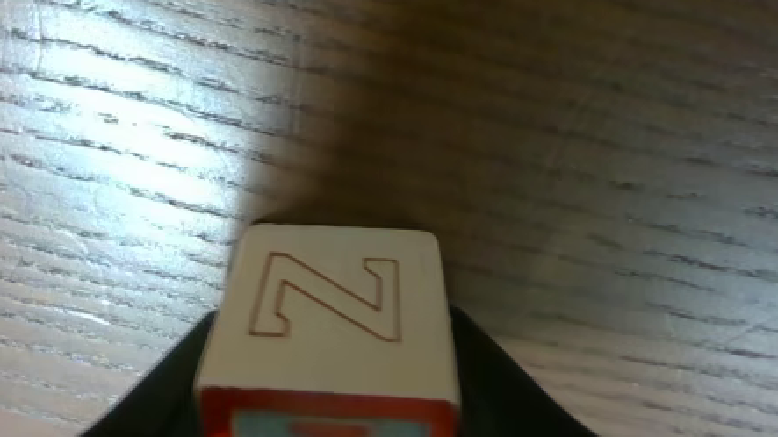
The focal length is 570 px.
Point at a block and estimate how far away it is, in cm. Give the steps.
Location: (327, 379)
Opposite edges: (208, 343), (452, 343)
Size in pixels = 452 - 208 = 244 px
Real size ≈ 3.1 cm
Distance from the camera = focal length · real size / size in pixels = 570 · 3.1 / 244 = 7.2 cm
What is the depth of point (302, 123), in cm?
8.2
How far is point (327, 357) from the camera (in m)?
0.069
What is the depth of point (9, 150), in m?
0.088
